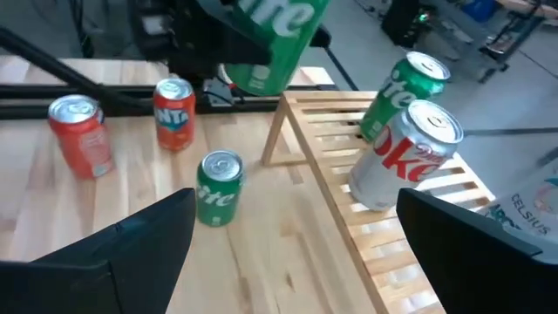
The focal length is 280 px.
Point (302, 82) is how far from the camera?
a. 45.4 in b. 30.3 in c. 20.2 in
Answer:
b. 30.3 in
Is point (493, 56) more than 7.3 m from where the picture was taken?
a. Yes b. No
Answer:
b. No
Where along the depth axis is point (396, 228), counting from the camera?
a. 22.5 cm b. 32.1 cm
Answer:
b. 32.1 cm
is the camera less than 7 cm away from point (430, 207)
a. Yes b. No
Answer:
b. No
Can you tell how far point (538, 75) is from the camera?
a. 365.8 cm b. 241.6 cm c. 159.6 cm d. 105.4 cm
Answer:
a. 365.8 cm
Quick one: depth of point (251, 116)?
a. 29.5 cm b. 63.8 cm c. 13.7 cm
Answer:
b. 63.8 cm
